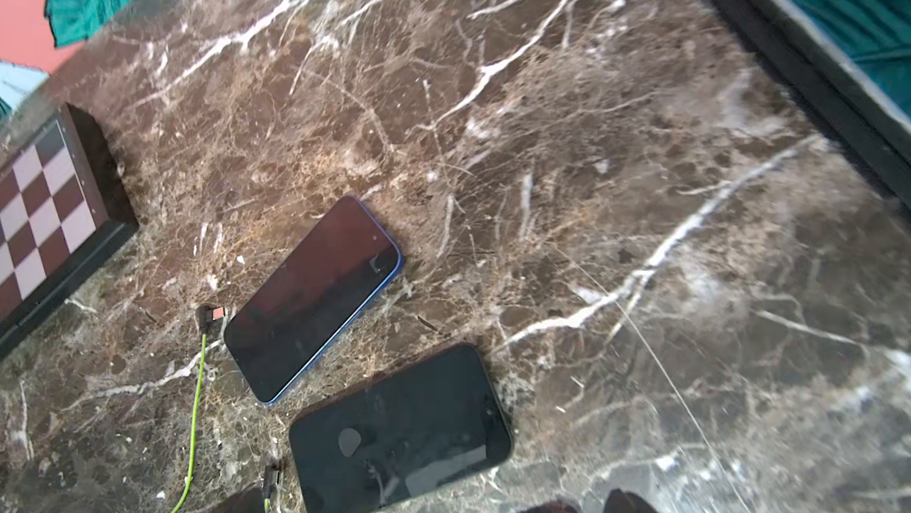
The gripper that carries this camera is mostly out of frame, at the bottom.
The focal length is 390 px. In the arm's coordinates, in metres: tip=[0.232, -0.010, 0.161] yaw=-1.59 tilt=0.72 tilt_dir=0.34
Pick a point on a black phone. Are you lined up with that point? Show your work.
Black phone: at (417, 431)
Spot straight below the gripper: (504, 431)
Gap right in the picture: about -0.054 m
Gap up in the picture: about -0.001 m
Picture right, in the arm's axes = (cos(yaw), sin(yaw)) = (cos(-1.59), sin(-1.59)) = (-0.019, -1.000)
Picture up, in the arm's axes = (-sin(yaw), cos(yaw)) = (1.000, -0.019)
Move = gap right * picture right + gap up * picture up = -0.054 * (-0.019, -1.000) + (-0.001) * (1.000, -0.019) = (0.000, 0.054) m
New position = tip + move = (0.232, -0.010) + (0.000, 0.054) = (0.232, 0.044) m
Length of the move = sqrt(0.000^2 + 0.054^2) = 0.054 m
Lined up (within 0.02 m)? 0.054 >= 0.02, so no
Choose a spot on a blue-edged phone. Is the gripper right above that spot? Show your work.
Blue-edged phone: at (344, 260)
Spot straight below the gripper: (504, 431)
Gap right in the picture: about -0.109 m
Gap up in the picture: about 0.105 m
Picture right, in the arm's axes = (cos(yaw), sin(yaw)) = (cos(-1.59), sin(-1.59)) = (-0.019, -1.000)
Picture up, in the arm's axes = (-sin(yaw), cos(yaw)) = (1.000, -0.019)
Move = gap right * picture right + gap up * picture up = -0.109 * (-0.019, -1.000) + 0.105 * (1.000, -0.019) = (0.107, 0.107) m
New position = tip + move = (0.232, -0.010) + (0.107, 0.107) = (0.339, 0.097) m
Length of the move = sqrt(0.107^2 + 0.107^2) = 0.151 m
Lined up (within 0.02 m)? 0.151 >= 0.02, so no
